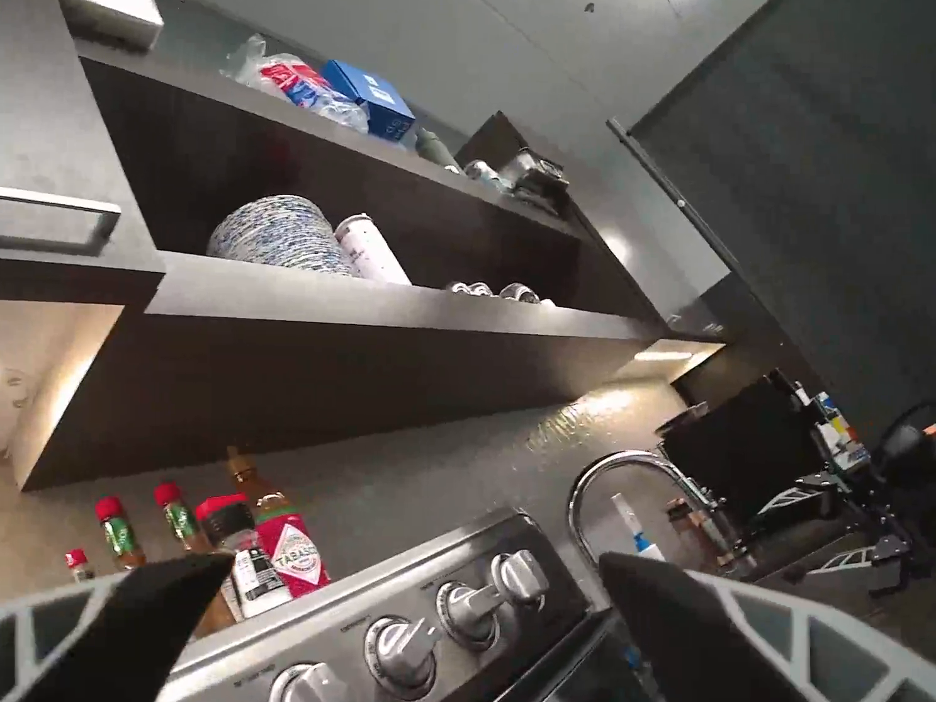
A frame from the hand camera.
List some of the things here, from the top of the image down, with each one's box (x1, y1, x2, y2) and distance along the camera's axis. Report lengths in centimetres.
1. plastic bag: [223, 35, 368, 133], 107.6 cm
2. blue box: [322, 60, 415, 141], 125.8 cm
3. white cylindrical canister: [335, 213, 411, 285], 90.5 cm
4. silver faucet: [566, 450, 738, 574], 116.4 cm
5. seasoning bottle with black lid: [195, 494, 292, 618], 49.5 cm
6. sauce bottle with red cap: [95, 496, 147, 569], 53.1 cm

